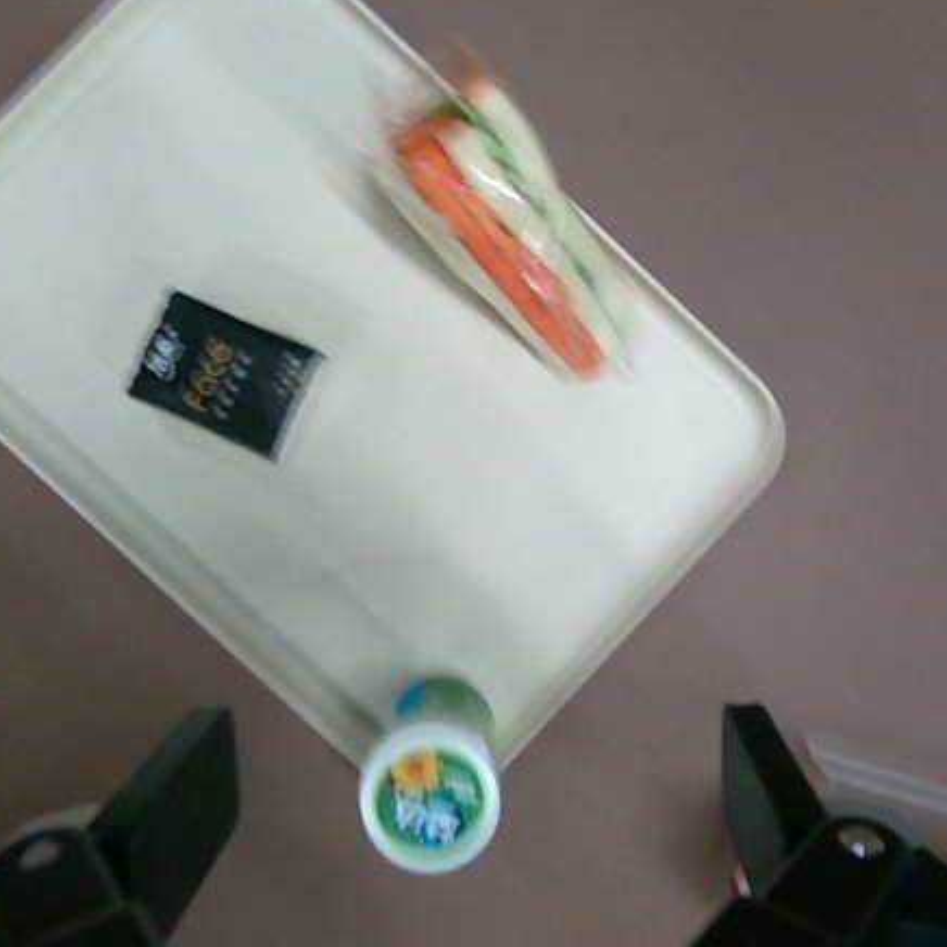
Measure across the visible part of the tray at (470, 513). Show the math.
Actual size ≈ 38.8 cm
Edges: (33, 83), (620, 642)
Size in pixels = sqrt((620 - 33)^2 + (642 - 83)^2) = 811 px
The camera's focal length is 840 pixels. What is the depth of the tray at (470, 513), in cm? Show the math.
Depth = focal length * actual size / size in pixels = 840 * 38.8 / 811 = 40.2 cm
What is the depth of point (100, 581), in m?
0.40
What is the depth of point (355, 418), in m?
0.40
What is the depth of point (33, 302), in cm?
39.3
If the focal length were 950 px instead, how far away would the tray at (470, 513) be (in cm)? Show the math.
Depth = focal length * actual size / size in pixels = 950 * 38.8 / 811 = 45.5 cm
